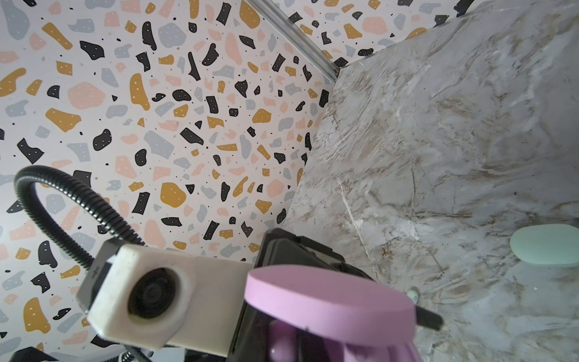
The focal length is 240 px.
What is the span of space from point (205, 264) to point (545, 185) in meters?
0.400

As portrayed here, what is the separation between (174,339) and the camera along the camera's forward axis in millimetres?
109

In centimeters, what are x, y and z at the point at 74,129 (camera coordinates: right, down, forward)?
(-45.7, -10.2, 49.0)

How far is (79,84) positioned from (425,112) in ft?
2.332

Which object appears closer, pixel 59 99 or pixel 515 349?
pixel 515 349

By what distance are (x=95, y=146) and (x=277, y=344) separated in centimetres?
61.8

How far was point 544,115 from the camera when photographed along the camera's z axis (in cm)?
32.5

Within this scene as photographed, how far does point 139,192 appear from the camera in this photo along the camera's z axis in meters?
0.560

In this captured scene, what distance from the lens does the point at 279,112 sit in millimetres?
741

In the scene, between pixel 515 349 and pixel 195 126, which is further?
pixel 195 126

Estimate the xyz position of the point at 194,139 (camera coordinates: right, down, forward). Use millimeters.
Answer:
(-251, -101, 616)

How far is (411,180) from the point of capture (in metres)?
0.436

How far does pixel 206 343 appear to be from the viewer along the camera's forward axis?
125 mm

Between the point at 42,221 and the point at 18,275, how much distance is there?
484mm

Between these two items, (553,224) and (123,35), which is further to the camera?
(123,35)

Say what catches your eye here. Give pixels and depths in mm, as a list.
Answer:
- mint case (551,245): 256 mm
- pink bud (281,350): 77 mm

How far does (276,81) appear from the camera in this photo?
28.61 inches

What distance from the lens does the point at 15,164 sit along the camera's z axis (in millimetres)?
446
